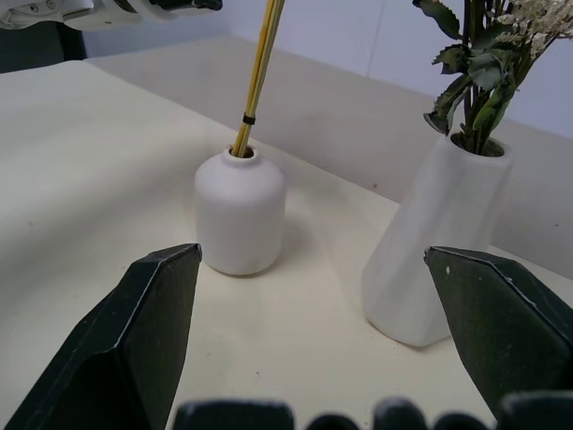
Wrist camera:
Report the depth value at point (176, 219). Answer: 34.8 centimeters
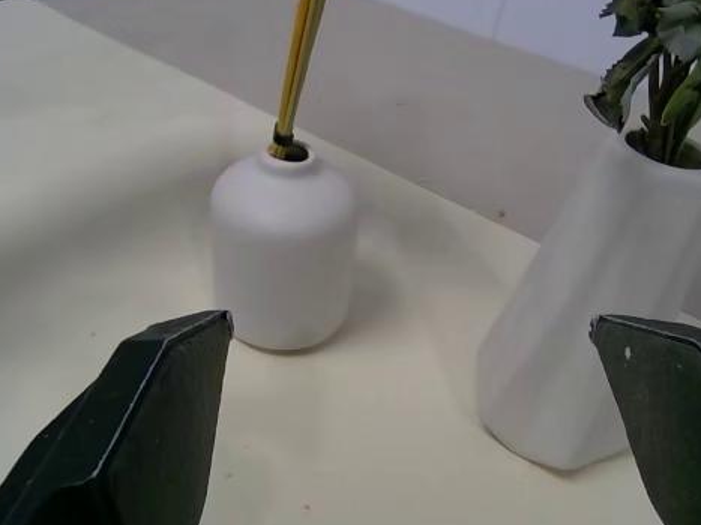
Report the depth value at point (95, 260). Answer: 33.9 centimeters
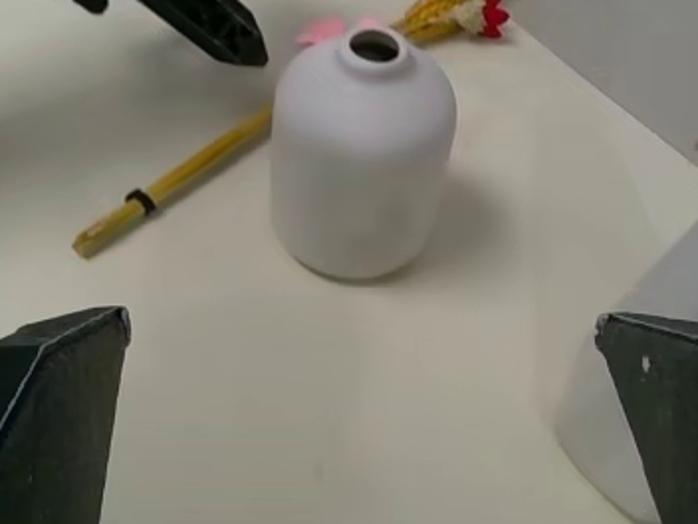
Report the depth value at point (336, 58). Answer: 29.2 centimeters
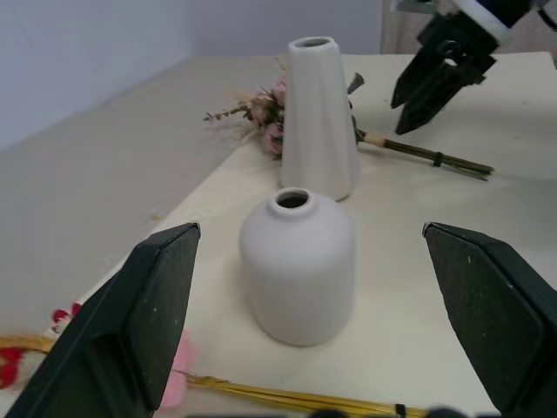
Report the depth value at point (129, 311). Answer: 6.1 centimeters
